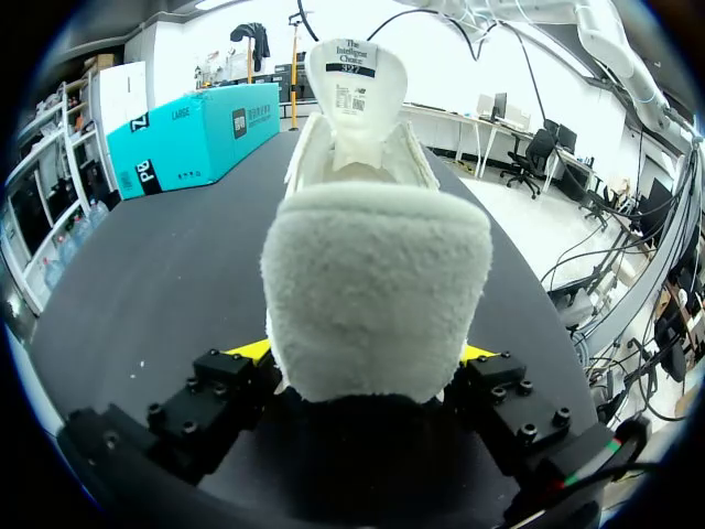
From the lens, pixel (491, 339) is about 140 mm away.
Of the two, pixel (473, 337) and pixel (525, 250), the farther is pixel (525, 250).
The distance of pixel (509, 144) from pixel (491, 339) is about 3914 mm.
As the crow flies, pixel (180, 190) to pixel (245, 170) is 127 mm.
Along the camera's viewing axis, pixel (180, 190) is 299 mm out.
